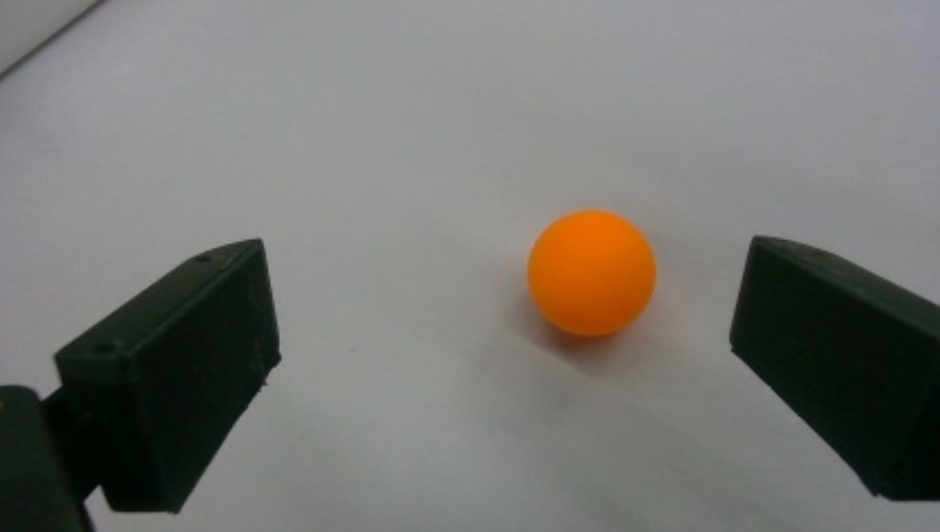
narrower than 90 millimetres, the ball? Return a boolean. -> True
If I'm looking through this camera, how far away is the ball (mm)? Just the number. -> 144
